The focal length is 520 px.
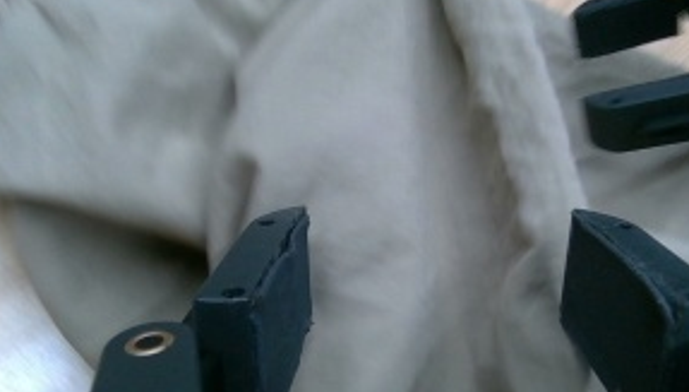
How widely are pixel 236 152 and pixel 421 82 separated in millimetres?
61

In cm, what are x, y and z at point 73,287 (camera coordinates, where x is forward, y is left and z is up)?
(13.0, 6.5, -2.2)

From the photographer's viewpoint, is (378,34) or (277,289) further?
(378,34)

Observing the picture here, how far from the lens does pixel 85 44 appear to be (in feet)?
0.592

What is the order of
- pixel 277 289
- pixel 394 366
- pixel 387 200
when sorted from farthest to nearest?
pixel 387 200 > pixel 394 366 > pixel 277 289

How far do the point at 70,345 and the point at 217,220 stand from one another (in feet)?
0.146

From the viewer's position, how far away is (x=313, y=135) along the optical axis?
0.144m

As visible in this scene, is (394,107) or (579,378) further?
(394,107)

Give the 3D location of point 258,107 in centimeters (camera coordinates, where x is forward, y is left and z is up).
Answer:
(15.6, 2.5, 2.6)

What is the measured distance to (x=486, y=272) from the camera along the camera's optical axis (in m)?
0.131

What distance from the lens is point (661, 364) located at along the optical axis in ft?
0.216

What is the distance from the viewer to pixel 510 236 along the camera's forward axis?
130 mm

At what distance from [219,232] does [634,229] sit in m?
0.099

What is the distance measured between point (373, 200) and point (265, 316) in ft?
0.211

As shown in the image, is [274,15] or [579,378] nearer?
[579,378]

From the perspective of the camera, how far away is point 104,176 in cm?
14.8

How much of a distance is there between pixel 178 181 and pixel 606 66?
0.655 feet

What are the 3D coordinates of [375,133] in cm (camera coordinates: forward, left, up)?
(14.8, -0.9, 1.8)

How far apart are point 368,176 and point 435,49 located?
56 mm

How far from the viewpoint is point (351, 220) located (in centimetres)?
13.0

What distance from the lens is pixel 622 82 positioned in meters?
0.234

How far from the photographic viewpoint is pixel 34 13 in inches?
7.24

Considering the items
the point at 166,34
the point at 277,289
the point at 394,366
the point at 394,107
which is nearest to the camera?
the point at 277,289
